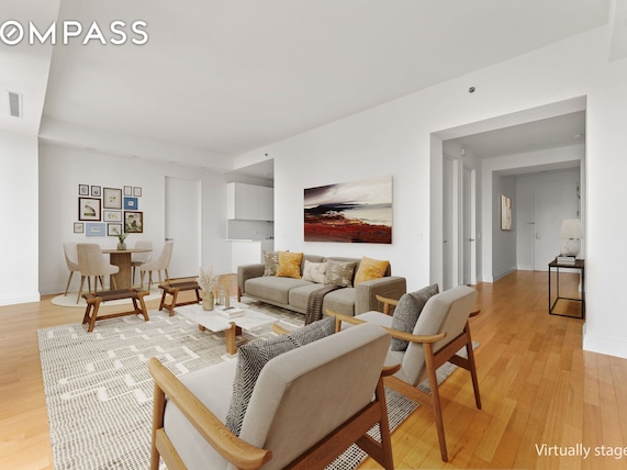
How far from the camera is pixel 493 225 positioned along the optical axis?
659 centimetres

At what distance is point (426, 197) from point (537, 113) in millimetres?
1368

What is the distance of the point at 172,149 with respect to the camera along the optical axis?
6056 millimetres

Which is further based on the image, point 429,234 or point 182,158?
point 182,158

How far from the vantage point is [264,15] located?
2489mm

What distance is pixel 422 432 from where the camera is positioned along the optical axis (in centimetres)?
170

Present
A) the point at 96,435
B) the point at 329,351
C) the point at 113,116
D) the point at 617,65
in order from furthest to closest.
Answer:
the point at 113,116
the point at 617,65
the point at 96,435
the point at 329,351

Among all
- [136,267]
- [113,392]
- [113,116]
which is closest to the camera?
[113,392]

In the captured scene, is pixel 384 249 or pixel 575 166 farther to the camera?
pixel 575 166

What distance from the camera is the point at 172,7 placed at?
7.73 ft

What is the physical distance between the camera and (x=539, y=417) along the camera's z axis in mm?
1829

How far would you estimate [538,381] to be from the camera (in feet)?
7.40

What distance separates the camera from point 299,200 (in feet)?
17.9

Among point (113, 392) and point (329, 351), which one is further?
point (113, 392)

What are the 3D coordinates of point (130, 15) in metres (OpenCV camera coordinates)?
(-1.53, -1.83, 2.45)

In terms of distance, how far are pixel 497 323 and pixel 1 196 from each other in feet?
23.4

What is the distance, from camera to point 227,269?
7.56 meters

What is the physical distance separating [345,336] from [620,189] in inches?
125

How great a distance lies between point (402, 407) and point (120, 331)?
9.84 ft

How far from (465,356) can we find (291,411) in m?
2.49

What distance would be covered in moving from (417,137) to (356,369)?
3611 mm

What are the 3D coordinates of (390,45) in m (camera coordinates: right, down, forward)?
(0.74, -1.84, 2.94)

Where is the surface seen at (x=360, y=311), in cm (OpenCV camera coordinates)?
(47, 77, 305)
